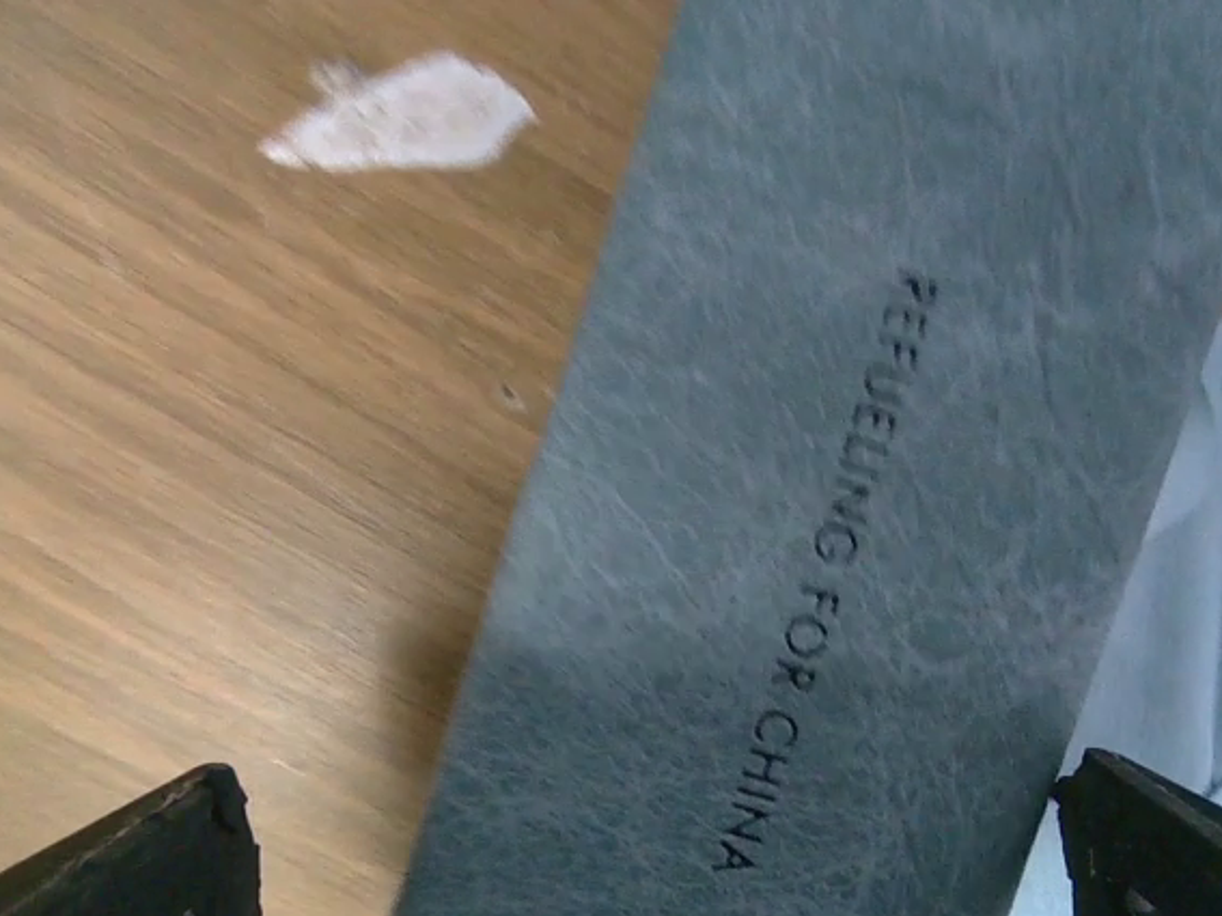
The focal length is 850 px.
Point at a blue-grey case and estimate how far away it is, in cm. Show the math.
Pixel: (889, 494)
Edges: (549, 422), (1115, 607)
Size in pixels = √((1115 − 549)² + (607 − 422)²) = 595 px
Physical size ≈ 6.3 cm
Depth = focal length × physical size ÷ size in pixels = 850 × 6.3 ÷ 595 = 9.0 cm
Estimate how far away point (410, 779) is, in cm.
12.4
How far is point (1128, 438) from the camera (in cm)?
8.8
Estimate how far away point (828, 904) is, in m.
0.090
